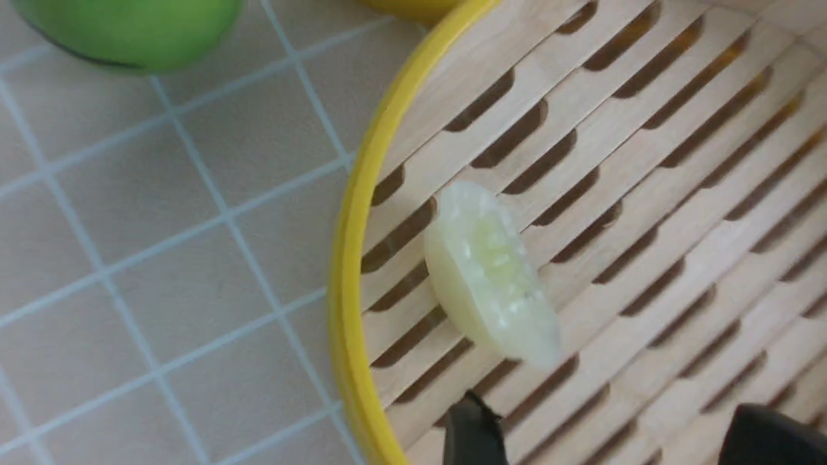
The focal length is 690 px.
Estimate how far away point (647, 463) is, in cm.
22.4
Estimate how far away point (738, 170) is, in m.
0.226
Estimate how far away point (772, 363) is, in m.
0.228
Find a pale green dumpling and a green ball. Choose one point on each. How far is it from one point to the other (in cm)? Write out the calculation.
Pale green dumpling: pixel (495, 304), depth ≈ 19.3 cm
Green ball: pixel (132, 35), depth ≈ 19.7 cm
Offset across the image ≈ 12.8 cm
Depth offset = 19.7 - 19.3 = 0.4 cm
Total distance = √(offset across the image² + depth offset²) = √(12.8² + 0.4²) = 12.8 cm
